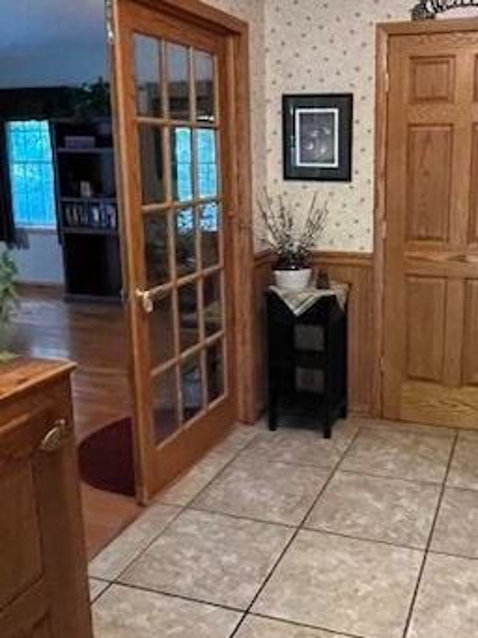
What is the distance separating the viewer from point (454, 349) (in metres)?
3.26

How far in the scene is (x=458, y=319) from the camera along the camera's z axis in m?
3.22

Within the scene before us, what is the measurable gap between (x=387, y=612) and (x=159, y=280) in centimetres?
154

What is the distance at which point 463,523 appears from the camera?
245cm

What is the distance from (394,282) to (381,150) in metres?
0.70

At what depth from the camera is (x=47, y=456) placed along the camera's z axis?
1384mm

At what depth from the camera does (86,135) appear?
6.48 metres

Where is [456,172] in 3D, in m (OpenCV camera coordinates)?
(1.12, -0.75, 3.05)

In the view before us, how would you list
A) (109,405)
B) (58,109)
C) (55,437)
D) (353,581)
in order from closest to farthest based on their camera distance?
(55,437) < (353,581) < (109,405) < (58,109)

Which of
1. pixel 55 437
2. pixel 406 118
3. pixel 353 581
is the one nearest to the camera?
pixel 55 437

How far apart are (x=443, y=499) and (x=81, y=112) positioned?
5.23 m

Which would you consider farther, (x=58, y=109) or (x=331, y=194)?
(x=58, y=109)

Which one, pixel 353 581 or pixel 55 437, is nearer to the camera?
pixel 55 437

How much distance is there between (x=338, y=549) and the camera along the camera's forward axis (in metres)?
2.35

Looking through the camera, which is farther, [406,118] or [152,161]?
[406,118]

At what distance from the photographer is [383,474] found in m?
2.87

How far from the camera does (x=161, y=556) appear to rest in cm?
241

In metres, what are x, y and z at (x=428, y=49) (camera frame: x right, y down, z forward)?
(0.96, -1.35, 2.99)

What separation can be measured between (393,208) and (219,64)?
113 centimetres

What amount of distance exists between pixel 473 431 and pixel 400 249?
41.3 inches

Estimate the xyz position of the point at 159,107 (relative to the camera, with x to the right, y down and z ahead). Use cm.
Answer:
(-31, -88, 265)

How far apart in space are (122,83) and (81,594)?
1.74 metres

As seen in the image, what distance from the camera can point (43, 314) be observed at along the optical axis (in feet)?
20.2
